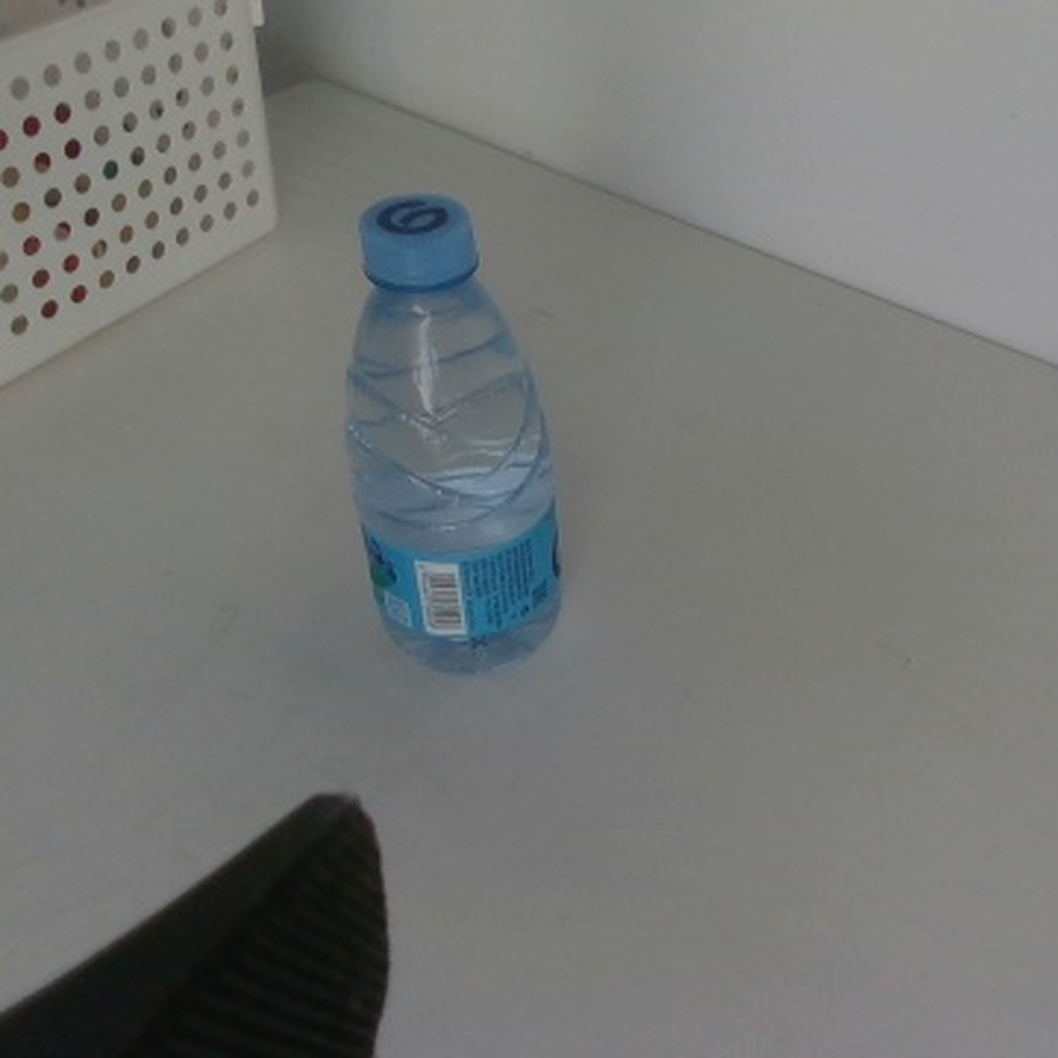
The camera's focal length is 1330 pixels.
Does the width of the bottle exceed 1.1 inches? Return a boolean.
Answer: true
Pick the nearer of the dustbin and the bottle.
Answer: the bottle
What does the bottle measure lengthwise?
Answer: 6.4 inches
